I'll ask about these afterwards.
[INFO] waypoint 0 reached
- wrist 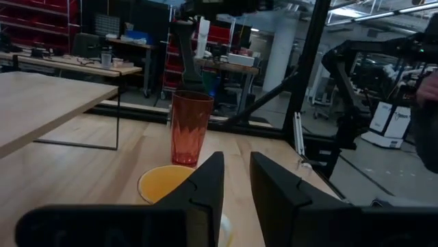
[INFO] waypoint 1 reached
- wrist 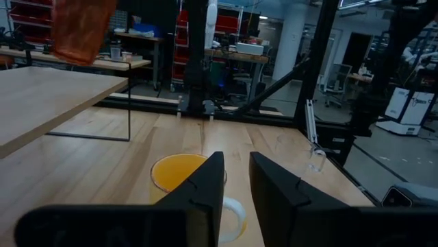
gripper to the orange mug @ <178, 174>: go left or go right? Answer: left
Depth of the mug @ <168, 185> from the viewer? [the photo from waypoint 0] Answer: 11.3 inches
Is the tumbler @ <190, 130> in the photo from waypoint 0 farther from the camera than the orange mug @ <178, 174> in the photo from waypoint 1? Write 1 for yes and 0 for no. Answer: 1
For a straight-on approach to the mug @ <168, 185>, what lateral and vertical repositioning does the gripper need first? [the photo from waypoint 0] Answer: 3.1 inches left, 4.5 inches down
